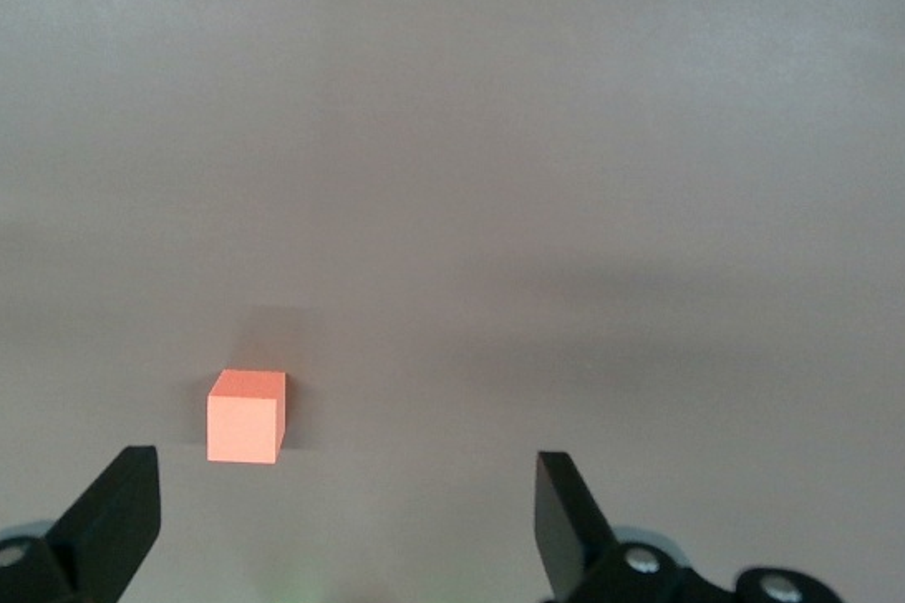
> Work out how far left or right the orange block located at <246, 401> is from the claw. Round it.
left 12cm
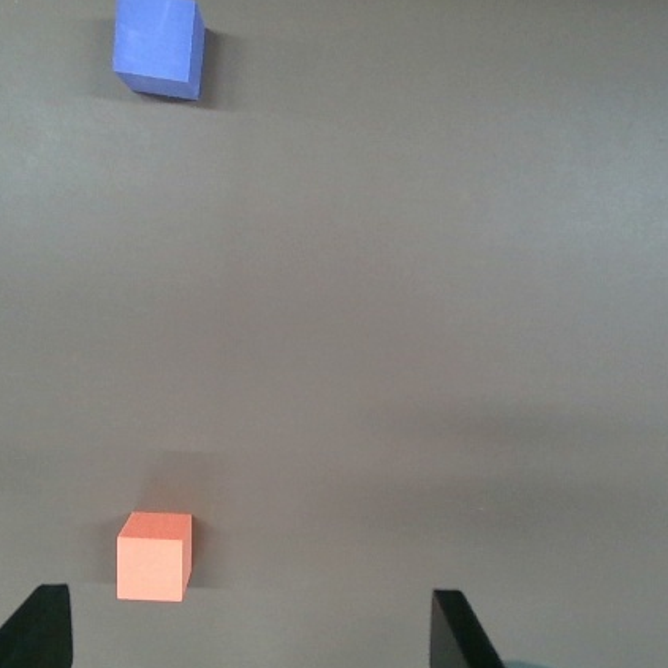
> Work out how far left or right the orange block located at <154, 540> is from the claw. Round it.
left 12cm
